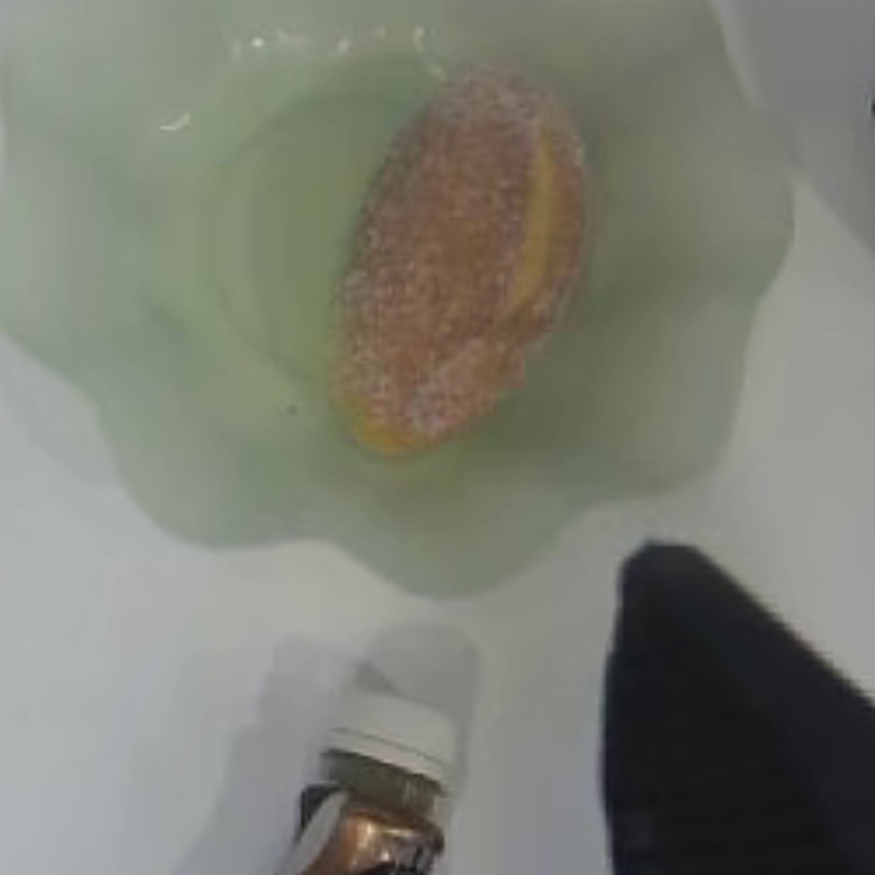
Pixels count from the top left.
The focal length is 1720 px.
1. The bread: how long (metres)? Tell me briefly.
Best guess, 0.110m.
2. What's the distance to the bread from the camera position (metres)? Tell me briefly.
Around 0.449m.
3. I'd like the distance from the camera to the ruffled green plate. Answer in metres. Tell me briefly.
0.518m from the camera.
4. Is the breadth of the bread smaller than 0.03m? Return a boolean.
False
